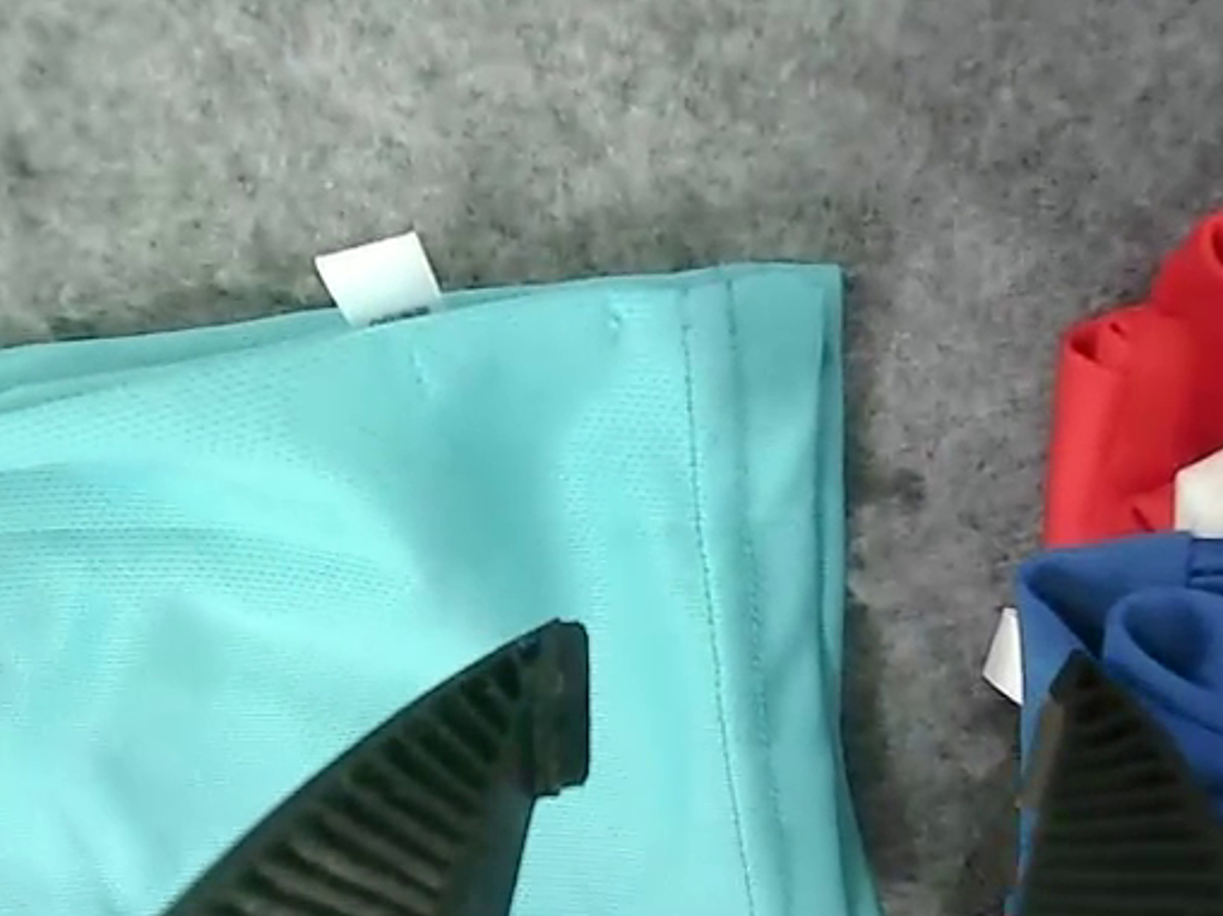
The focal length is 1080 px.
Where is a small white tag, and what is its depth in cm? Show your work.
Location: (383, 277)
Opposite edges: (329, 294), (431, 266)
Size in the image = sqrt((431 - 329)^2 + (294 - 266)^2) = 106 px
Real size ≈ 1.6 cm
Depth = focal length * real size / size in the image = 1080 * 1.6 / 106 = 16.3 cm
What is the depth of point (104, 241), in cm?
16.4
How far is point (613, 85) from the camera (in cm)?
15.5
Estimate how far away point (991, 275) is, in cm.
16.6
